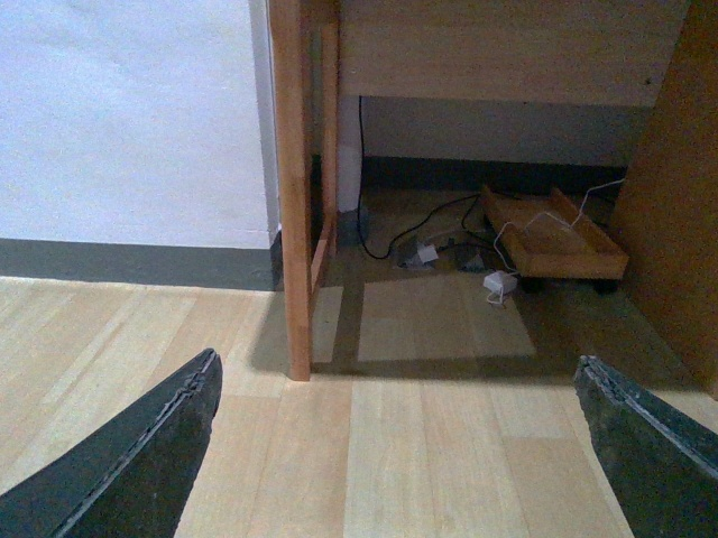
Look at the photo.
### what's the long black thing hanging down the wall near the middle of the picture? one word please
cable

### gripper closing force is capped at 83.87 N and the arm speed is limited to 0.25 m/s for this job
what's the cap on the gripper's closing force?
83.87 N

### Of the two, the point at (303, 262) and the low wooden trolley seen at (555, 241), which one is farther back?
The low wooden trolley seen at (555, 241) is more distant.

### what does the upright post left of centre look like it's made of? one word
wood

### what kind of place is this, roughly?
it's an indoor room, looking at the space under a desk or table by a wall.

